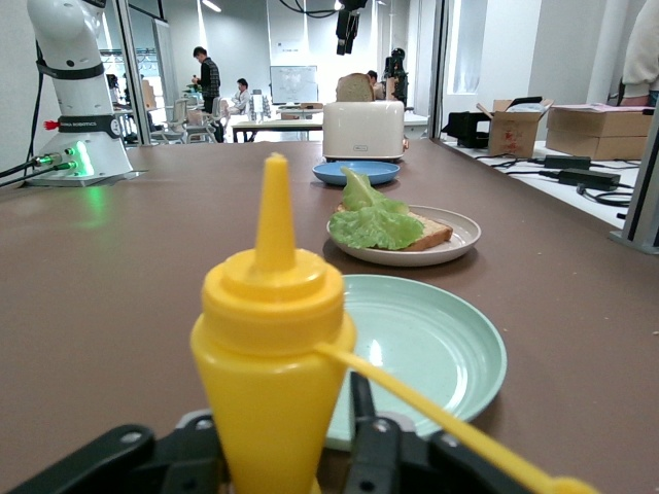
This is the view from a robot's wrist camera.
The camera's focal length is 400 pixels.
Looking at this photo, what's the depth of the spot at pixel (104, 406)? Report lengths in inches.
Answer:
10.4 in.
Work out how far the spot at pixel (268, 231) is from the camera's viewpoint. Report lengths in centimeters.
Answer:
8.9 cm.
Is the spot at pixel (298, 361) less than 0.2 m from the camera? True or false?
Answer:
True.
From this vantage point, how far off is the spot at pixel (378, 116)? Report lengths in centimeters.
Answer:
106.0 cm.
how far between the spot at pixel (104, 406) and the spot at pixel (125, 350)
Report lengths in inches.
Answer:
2.5 in.
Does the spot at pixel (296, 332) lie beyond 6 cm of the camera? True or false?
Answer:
True.
